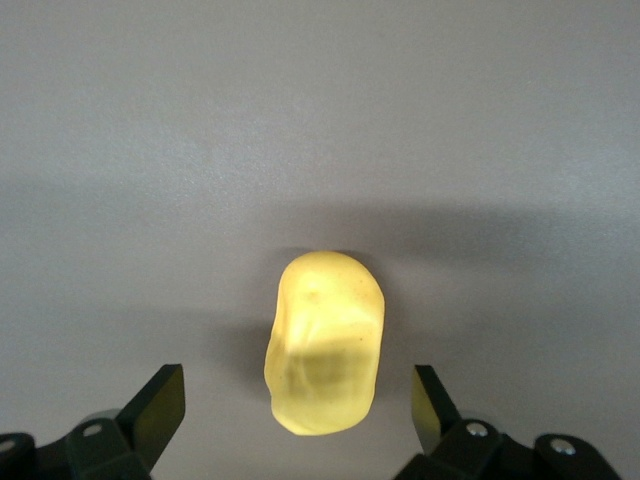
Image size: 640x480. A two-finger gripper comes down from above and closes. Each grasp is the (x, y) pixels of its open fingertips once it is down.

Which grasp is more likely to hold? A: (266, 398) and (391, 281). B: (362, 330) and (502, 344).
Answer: A

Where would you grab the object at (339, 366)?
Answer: [[250, 325], [397, 343]]

